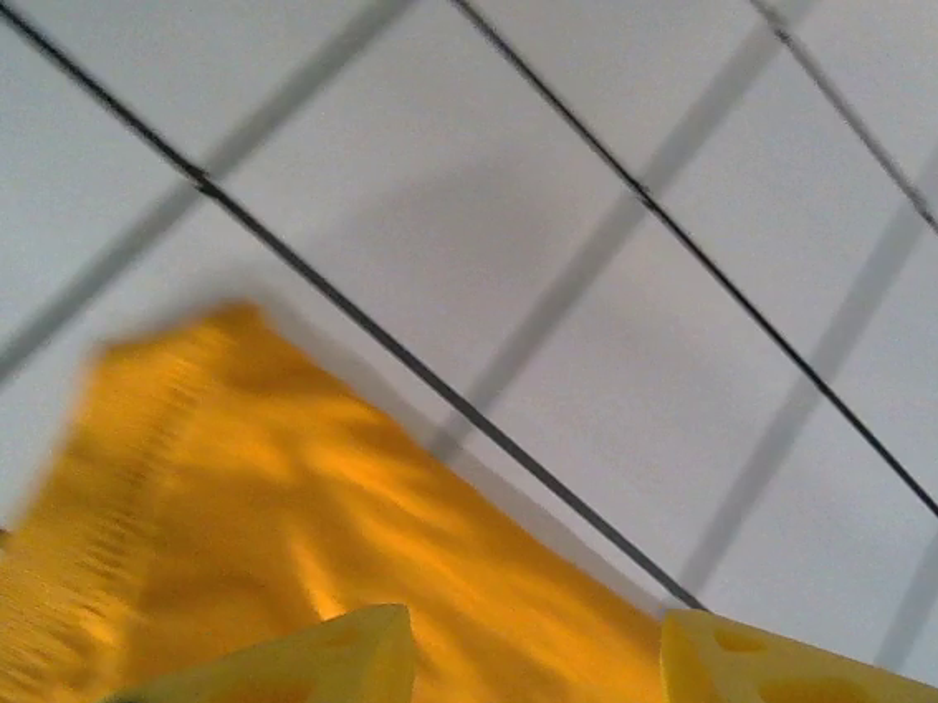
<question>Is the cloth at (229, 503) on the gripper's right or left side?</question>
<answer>left</answer>
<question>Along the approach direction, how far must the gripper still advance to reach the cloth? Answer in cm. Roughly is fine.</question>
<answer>7</answer>
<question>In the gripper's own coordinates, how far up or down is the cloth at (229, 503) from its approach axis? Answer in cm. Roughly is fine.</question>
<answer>down by 3</answer>
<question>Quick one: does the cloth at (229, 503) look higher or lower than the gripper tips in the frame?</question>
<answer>higher</answer>
